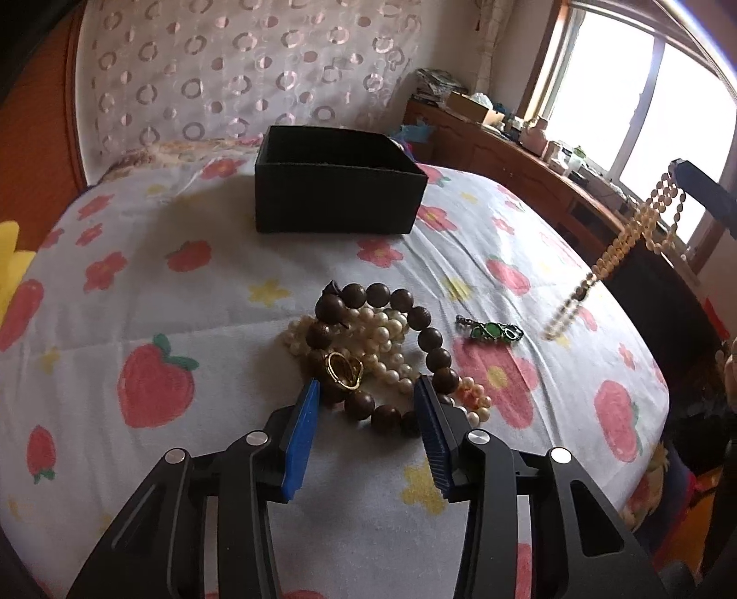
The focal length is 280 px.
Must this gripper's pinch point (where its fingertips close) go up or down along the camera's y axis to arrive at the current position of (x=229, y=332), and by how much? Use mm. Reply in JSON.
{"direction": "up", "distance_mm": 25}

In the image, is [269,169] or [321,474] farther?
[269,169]

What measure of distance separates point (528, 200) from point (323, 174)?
141.4 centimetres

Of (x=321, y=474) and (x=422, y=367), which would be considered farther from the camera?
(x=422, y=367)

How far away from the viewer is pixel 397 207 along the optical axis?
0.209 meters

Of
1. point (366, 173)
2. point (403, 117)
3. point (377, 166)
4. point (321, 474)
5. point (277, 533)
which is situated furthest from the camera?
point (403, 117)

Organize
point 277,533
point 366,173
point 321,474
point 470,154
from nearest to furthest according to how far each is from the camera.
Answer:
point 277,533, point 321,474, point 366,173, point 470,154

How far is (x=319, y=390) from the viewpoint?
0.116 meters

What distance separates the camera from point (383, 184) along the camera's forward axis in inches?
7.48

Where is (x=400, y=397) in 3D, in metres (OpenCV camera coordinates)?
(0.016, 0.042, 0.137)

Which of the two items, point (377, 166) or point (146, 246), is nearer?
point (146, 246)

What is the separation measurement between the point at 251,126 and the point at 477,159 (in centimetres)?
150.3

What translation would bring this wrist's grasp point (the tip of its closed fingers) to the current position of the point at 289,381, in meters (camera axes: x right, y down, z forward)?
(-0.038, -0.002, 0.001)

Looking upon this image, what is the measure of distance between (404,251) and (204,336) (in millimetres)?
158

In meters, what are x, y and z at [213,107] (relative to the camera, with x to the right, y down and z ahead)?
(-1.006, -1.344, 1.276)

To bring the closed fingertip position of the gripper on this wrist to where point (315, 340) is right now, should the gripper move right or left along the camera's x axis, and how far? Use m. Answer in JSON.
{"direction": "left", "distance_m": 0.025}

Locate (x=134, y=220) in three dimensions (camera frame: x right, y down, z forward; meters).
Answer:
(-0.216, -0.086, 0.184)

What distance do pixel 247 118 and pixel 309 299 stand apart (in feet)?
6.547

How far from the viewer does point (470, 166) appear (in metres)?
1.479

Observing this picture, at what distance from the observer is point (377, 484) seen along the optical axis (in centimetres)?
10.7

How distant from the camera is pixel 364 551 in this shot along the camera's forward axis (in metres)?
0.086

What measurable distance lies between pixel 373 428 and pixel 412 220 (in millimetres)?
167

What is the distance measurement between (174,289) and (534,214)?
48.4 centimetres

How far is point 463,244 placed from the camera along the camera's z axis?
0.824ft

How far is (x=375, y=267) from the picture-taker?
20.0cm

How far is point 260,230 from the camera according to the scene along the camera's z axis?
0.197m

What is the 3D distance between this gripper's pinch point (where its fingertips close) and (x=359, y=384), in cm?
0.7
